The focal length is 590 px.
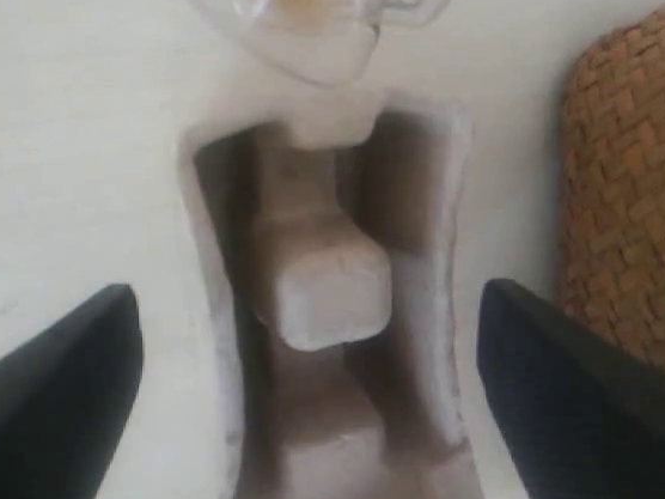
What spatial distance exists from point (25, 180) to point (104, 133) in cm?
2.1

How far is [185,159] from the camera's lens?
15.0cm

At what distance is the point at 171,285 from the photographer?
6.23 inches

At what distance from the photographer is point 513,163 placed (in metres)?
0.190

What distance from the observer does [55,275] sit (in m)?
0.147

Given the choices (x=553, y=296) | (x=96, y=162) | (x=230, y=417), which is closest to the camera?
(x=96, y=162)

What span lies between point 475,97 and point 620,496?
0.415 feet

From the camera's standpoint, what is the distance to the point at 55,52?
0.134m

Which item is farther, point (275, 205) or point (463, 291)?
point (463, 291)

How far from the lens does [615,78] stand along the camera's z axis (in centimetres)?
16.8

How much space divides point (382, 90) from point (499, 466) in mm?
140

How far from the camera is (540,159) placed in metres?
0.194

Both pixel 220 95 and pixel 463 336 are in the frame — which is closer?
pixel 220 95

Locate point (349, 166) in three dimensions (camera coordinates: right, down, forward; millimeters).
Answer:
(5, -23, 165)

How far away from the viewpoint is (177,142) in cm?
14.9

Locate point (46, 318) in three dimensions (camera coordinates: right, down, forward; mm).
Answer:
(-72, 17, 148)

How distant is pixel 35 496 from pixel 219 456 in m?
0.099

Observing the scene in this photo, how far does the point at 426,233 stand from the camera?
0.590ft

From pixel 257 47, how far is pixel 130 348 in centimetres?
8.2

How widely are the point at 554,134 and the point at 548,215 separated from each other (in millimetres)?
27

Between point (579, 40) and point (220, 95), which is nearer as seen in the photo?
point (220, 95)

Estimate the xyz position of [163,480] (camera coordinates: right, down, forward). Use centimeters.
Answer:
(-4.8, 6.6, 17.2)

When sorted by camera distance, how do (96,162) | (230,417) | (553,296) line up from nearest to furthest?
(96,162), (230,417), (553,296)
